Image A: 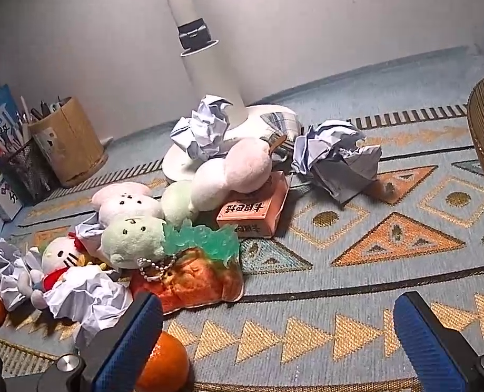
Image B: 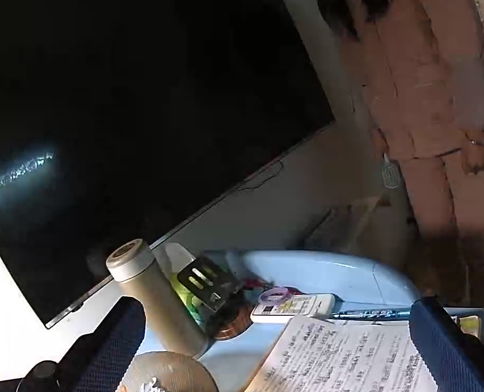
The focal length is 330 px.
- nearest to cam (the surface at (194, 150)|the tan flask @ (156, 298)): tan flask @ (156, 298)
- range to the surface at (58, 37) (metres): 0.443
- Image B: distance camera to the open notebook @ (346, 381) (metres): 0.290
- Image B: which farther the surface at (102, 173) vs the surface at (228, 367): surface at (102, 173)
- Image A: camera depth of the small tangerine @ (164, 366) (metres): 0.148
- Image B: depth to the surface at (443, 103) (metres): 0.713
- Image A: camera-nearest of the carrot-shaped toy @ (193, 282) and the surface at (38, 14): carrot-shaped toy @ (193, 282)
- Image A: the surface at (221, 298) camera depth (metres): 0.202
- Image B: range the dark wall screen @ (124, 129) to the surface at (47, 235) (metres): 0.216
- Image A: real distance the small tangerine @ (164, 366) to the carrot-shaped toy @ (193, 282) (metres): 0.065
